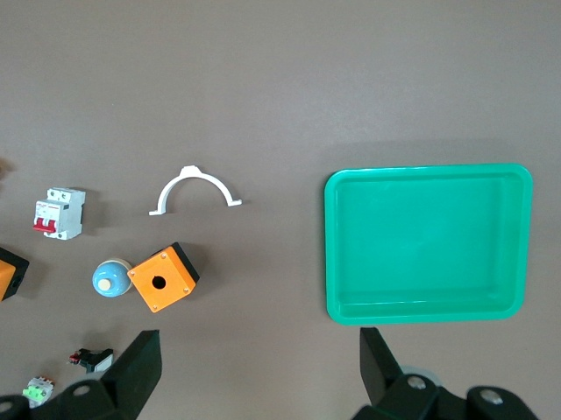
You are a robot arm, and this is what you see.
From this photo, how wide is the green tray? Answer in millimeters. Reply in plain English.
The green tray: about 328 mm.

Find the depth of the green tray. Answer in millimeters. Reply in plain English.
I'd say 575 mm.

